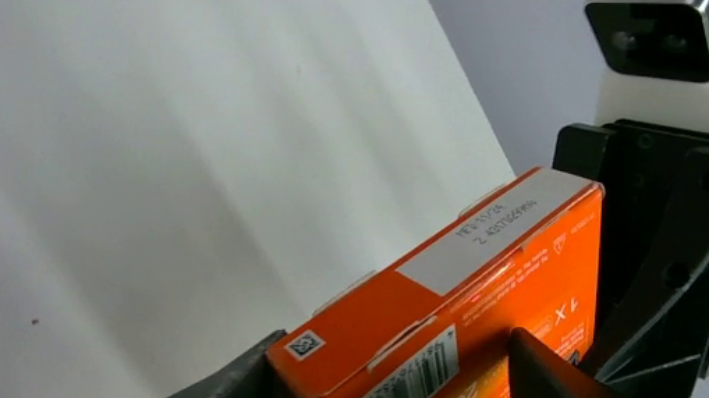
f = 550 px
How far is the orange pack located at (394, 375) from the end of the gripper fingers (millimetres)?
Something like 30 mm.
